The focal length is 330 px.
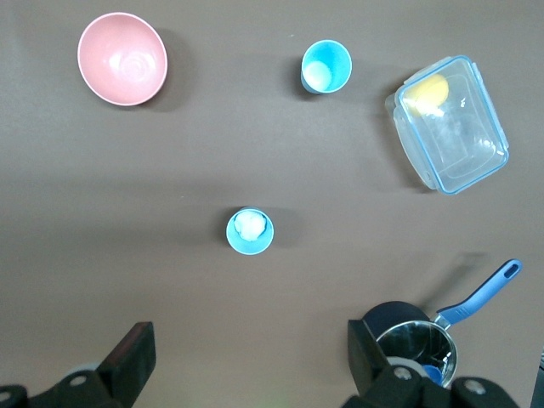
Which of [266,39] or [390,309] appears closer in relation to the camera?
[266,39]

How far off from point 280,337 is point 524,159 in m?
0.591

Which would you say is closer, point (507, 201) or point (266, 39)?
point (266, 39)

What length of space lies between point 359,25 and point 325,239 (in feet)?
1.266

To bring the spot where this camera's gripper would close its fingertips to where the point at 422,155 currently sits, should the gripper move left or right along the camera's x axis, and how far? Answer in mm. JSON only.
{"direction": "right", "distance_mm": 254}

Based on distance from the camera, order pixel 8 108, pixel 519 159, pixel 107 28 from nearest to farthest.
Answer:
pixel 107 28 → pixel 8 108 → pixel 519 159

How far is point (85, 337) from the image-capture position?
2.107 feet

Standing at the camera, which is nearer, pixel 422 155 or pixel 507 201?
pixel 422 155

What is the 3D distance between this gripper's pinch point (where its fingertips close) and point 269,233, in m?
0.415

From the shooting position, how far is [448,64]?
0.532 m

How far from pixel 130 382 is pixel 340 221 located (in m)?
0.538

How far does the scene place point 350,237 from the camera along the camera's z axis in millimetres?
637

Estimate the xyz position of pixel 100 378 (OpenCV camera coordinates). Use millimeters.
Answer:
(-59, 59, 110)

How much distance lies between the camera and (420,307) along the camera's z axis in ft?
2.210

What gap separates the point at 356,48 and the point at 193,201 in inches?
15.68

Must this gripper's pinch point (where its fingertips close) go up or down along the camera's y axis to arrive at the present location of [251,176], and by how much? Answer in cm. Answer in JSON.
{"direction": "up", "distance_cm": 11.3}

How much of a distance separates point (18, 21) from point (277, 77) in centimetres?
43.1

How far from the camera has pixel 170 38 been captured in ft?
1.809

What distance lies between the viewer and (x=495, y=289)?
58.4cm

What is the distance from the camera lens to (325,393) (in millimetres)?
700

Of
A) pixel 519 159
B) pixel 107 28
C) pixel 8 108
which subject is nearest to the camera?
pixel 107 28

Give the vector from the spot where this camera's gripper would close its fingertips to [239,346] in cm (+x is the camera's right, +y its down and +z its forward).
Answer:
(-6.0, 22.7, 50.2)

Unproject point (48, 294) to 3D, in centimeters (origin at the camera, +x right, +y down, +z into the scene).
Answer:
(-43.2, 17.0, 62.2)

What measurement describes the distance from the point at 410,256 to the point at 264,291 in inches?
11.67

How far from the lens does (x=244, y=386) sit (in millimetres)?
685

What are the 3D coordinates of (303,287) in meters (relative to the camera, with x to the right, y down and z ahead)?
(0.059, 0.163, 0.651)

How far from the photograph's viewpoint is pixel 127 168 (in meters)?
0.587
